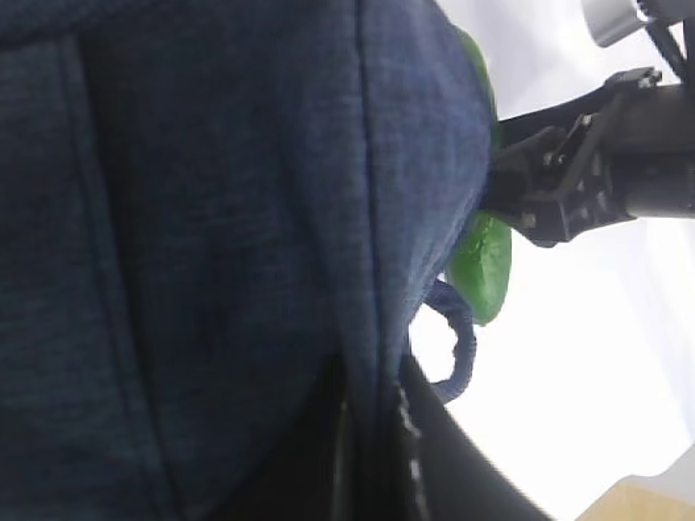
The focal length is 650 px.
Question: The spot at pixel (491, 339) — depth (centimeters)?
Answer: Approx. 40.8 cm.

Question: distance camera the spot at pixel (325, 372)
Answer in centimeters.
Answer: Approx. 10.8 cm.

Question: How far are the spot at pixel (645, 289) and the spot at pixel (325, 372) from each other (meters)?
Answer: Approx. 0.451 m.

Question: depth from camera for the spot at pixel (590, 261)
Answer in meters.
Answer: Approx. 0.459 m.

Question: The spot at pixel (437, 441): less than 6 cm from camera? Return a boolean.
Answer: False

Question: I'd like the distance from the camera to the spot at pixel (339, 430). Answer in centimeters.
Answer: Approx. 8.9 cm.

